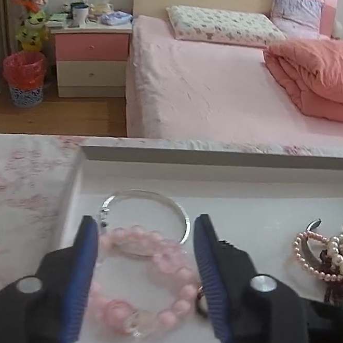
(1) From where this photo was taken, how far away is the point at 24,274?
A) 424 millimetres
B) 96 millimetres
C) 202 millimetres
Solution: C)
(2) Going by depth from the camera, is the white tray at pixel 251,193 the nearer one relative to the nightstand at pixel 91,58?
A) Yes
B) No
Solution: A)
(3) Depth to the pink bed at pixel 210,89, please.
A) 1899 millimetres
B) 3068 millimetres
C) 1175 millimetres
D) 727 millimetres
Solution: C)
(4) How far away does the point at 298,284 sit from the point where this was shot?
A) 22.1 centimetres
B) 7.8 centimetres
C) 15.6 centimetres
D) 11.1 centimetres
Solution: A)
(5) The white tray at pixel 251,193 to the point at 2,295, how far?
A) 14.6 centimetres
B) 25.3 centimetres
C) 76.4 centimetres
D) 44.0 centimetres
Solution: B)
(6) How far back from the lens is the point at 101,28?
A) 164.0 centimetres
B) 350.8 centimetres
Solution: A)
